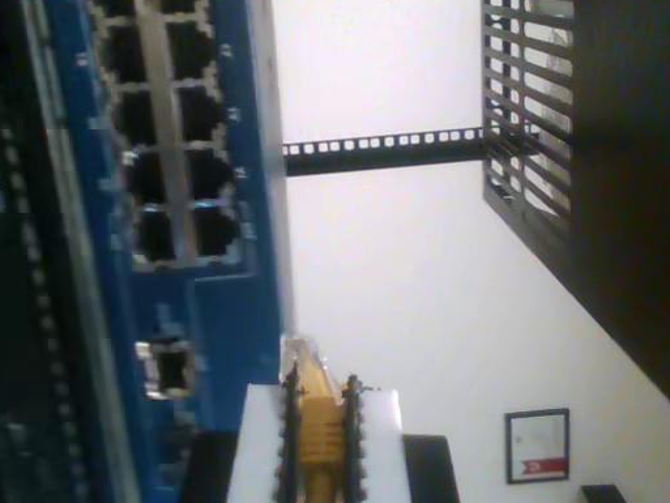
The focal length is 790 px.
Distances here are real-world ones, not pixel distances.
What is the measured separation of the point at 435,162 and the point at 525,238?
16.85 inches

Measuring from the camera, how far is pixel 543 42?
0.442 meters

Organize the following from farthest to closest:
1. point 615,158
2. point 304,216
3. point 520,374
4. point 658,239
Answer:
point 520,374 > point 304,216 > point 615,158 > point 658,239

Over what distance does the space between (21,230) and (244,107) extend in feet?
0.182

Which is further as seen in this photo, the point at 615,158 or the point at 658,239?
the point at 615,158

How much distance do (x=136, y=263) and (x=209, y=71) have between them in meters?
0.049

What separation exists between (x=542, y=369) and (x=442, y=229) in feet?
2.253

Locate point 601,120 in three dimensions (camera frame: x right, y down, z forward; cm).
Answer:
(12.4, -6.1, 37.1)

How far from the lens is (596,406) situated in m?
3.092

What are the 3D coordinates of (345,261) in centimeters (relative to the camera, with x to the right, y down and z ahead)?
(3.7, 3.7, 284.1)

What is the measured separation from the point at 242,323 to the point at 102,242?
0.039 meters

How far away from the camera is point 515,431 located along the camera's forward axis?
3.266 m

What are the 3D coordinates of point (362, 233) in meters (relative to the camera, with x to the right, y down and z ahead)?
(0.097, -0.065, 2.807)

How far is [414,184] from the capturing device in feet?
9.030

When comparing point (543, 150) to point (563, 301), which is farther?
point (563, 301)

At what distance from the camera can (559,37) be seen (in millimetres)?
417

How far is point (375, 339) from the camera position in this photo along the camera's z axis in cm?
295.2

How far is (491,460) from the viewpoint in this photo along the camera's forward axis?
3.279 metres

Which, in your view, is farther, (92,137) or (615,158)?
(615,158)

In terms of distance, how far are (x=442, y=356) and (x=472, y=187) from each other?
0.655m

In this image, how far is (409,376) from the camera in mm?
3018

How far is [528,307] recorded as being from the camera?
2.923 metres

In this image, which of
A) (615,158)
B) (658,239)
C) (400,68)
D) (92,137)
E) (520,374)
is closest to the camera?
(92,137)
